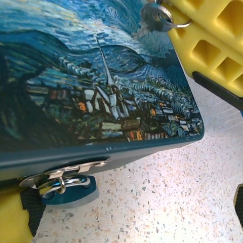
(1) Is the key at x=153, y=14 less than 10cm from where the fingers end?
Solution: yep
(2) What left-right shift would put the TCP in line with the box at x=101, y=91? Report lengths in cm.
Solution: 1.3cm to the left
